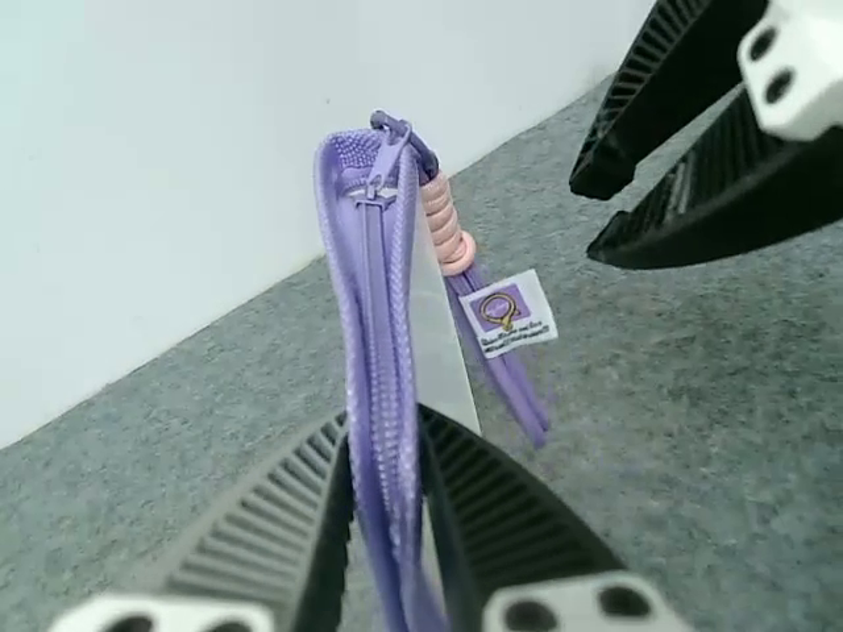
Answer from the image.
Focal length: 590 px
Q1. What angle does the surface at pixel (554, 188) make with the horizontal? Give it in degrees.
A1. 0°

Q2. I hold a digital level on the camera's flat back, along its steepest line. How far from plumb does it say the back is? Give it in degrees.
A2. 36°

